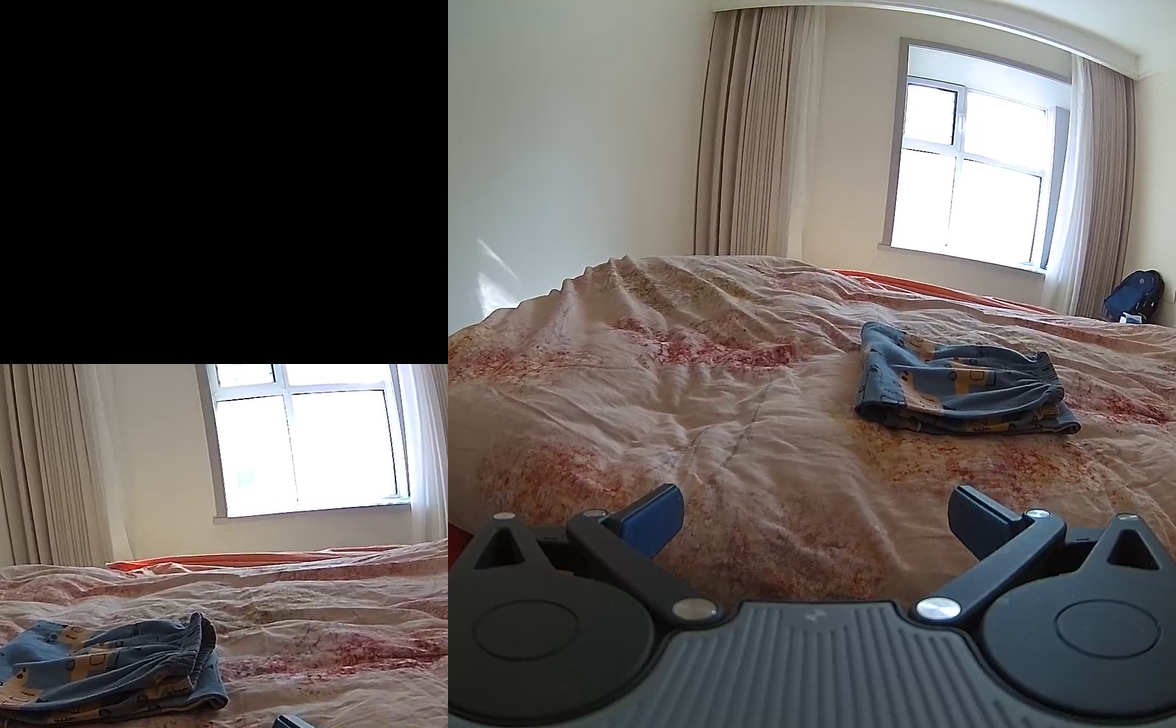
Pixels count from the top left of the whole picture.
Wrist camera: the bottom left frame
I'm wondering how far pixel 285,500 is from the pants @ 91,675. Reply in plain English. They're about 10.6 feet apart.
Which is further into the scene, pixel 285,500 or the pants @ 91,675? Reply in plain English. Pixel 285,500 lies farther out.
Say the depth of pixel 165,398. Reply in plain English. Looks like 9.6 feet.
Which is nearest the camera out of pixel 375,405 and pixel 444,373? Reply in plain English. Pixel 444,373, I think.
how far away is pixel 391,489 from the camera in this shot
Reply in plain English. Approximately 11.8 feet.
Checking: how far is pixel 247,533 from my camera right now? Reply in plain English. Pixel 247,533 sits about 9.8 feet away.
